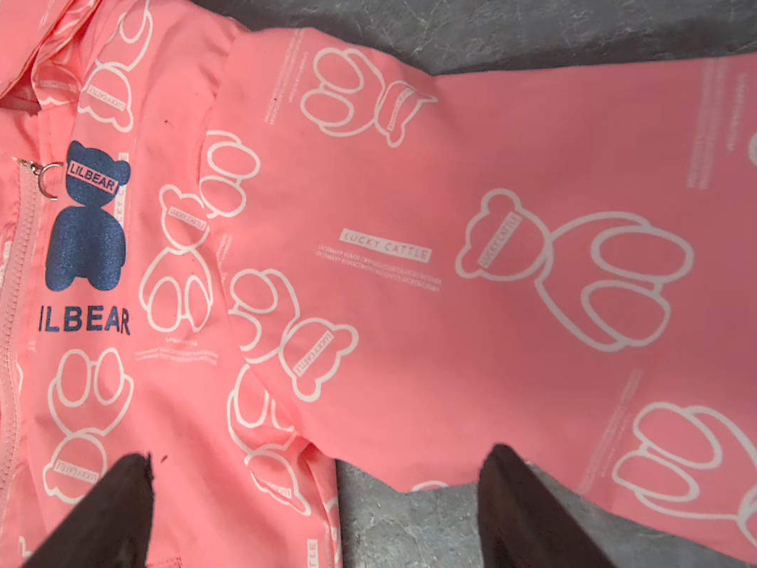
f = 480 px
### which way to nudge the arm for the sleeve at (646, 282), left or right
I'd say right.

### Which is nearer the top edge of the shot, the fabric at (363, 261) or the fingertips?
The fabric at (363, 261) is closer to the top edge than the fingertips.

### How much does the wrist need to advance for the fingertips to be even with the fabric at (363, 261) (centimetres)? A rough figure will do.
12 centimetres more.

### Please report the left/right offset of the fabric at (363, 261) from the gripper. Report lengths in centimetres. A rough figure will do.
From here, 2 centimetres to the right.

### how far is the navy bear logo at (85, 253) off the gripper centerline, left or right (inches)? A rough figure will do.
That's 5 inches to the left.

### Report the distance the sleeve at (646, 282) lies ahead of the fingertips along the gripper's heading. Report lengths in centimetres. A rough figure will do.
Still 7 centimetres.

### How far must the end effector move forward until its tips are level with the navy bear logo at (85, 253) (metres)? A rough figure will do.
About 0.15 metres along the axis.

